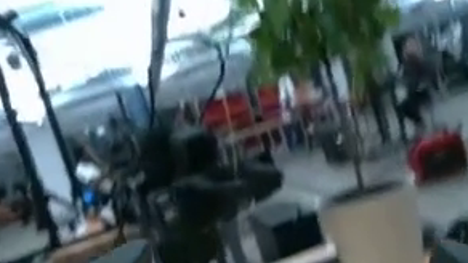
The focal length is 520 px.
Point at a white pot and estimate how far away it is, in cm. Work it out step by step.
Position in the image: (371, 222)
Endpoints: (337, 250), (421, 238)
Size in pixels = sqrt((421 - 337)**2 + (250 - 238)**2) = 85 px
True size ~ 10.7 cm
Depth = focal length * true size / size in pixels = 520 * 10.7 / 85 = 65.5 cm
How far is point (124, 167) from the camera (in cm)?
67.2
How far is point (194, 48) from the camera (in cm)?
434.6
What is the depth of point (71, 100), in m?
4.780
